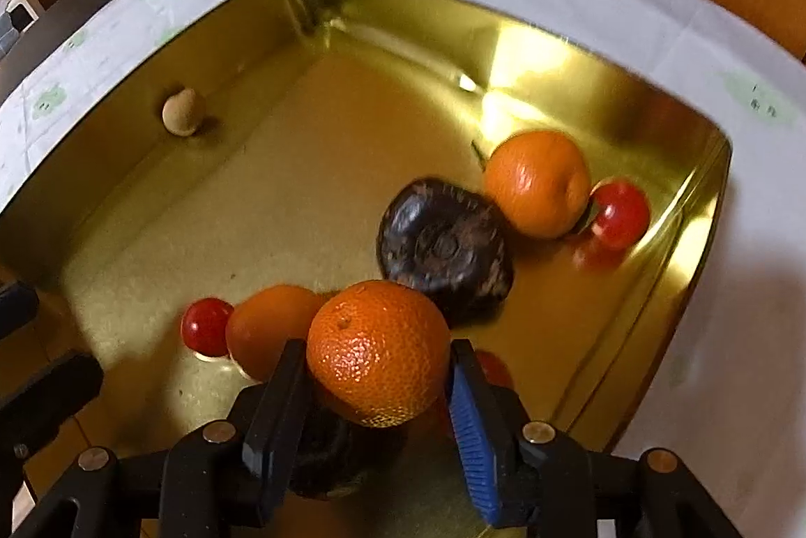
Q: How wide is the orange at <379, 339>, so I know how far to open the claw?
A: 3.4 cm
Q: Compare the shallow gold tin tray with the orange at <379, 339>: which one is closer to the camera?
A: the orange
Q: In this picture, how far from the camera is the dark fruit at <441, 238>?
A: 14.3 cm
